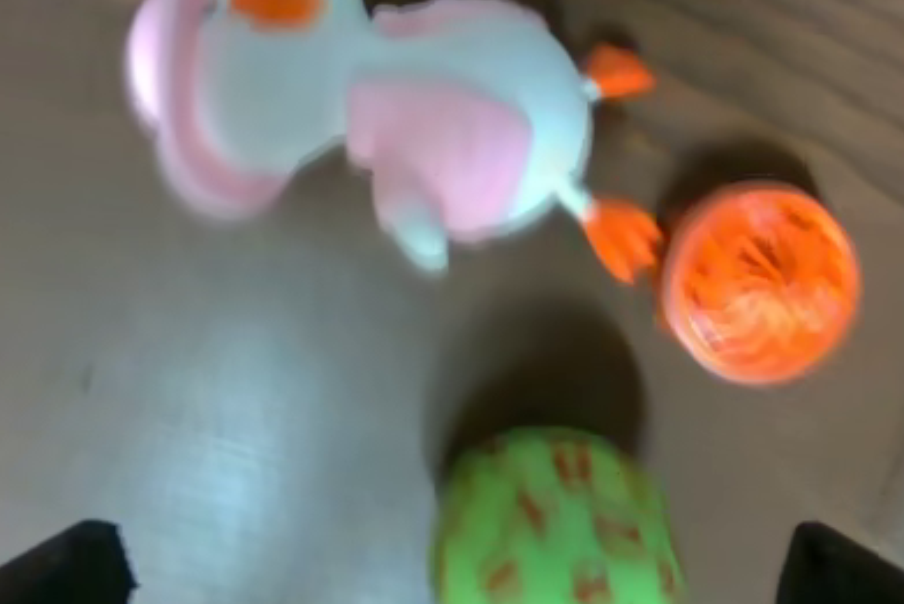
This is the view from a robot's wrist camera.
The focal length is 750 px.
Q1. Would pushing the orange disc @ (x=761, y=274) to the right, as seen from the camera, move it toward the pink-and-white duck toy?
A1. no

Q2. A robot computes the horizontal offset from the orange disc to the pink-and-white duck toy in image pixels, with x increasing rightward. Is that offset negative or positive?
A2. negative

